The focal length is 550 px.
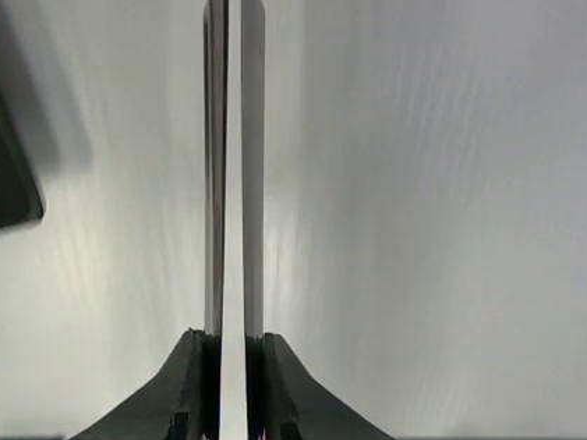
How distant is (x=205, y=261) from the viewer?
0.20 metres

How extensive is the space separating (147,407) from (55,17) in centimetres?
12.6

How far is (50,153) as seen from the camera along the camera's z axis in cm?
17.7

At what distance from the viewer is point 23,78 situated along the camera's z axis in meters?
0.17

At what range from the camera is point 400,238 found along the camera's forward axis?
0.20 m

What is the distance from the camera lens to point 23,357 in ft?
0.69

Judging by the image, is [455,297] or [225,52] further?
[455,297]

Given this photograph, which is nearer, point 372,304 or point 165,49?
point 165,49

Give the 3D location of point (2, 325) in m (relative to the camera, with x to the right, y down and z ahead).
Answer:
(-0.115, 0.041, 0.203)

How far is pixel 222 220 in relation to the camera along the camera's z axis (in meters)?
0.19

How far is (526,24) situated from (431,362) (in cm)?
12.5

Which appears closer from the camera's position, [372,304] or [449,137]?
[449,137]

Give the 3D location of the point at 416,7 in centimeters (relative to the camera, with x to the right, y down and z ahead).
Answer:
(3.5, -6.1, 16.7)

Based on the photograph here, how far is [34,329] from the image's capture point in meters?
0.20

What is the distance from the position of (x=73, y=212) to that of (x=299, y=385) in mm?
121

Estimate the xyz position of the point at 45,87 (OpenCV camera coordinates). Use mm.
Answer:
(-78, -42, 168)

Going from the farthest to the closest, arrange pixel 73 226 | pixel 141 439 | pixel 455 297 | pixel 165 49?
1. pixel 455 297
2. pixel 73 226
3. pixel 165 49
4. pixel 141 439

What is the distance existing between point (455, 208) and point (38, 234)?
0.482 ft

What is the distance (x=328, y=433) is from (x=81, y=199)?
13.8 cm

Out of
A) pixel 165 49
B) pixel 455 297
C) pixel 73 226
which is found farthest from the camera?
pixel 455 297

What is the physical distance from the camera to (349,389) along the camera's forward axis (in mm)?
225

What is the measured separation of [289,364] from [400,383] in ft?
0.42

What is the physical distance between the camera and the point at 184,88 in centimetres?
17.2
